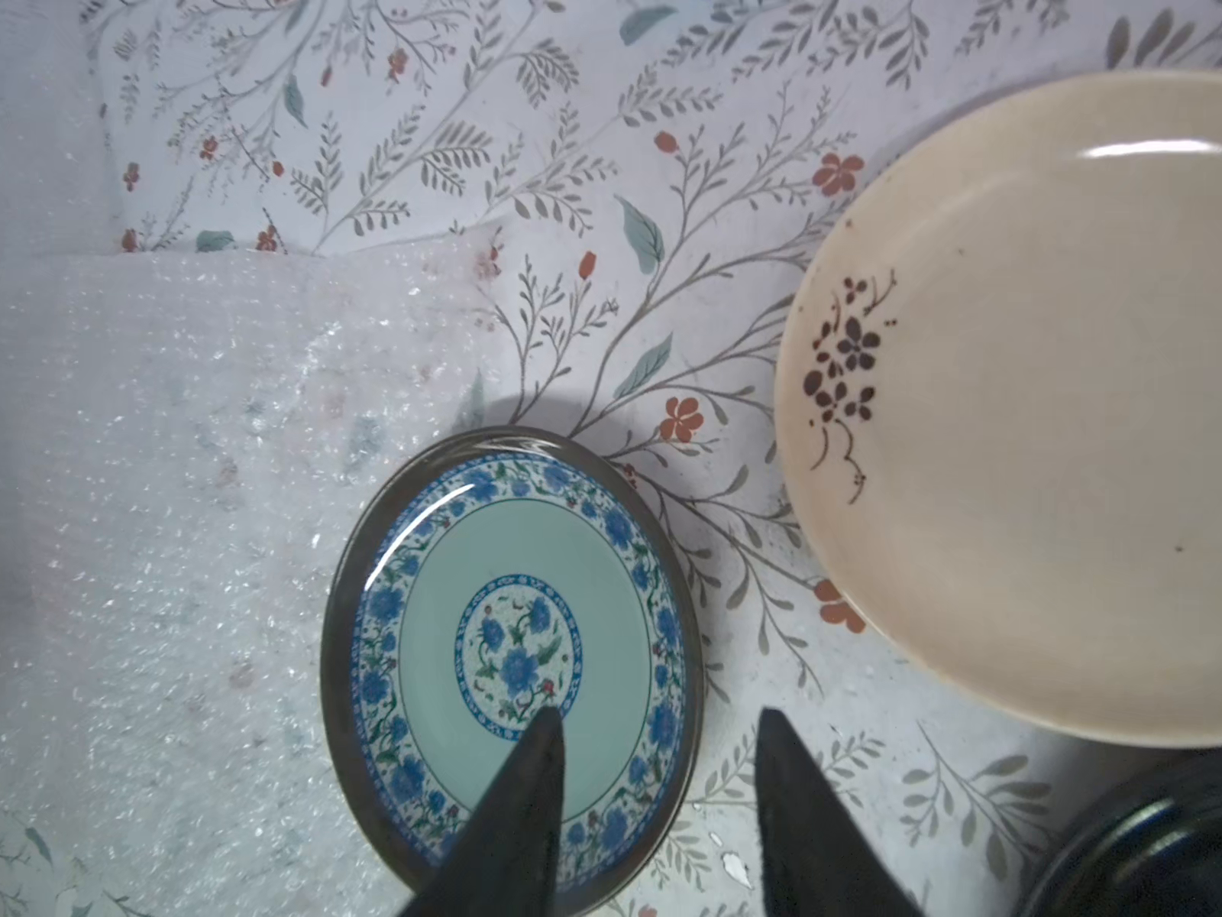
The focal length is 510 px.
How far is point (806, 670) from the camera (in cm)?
16.1
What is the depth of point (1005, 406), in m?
0.146
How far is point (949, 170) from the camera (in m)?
0.146
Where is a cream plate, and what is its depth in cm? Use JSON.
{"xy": [1082, 436], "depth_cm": 13.9}
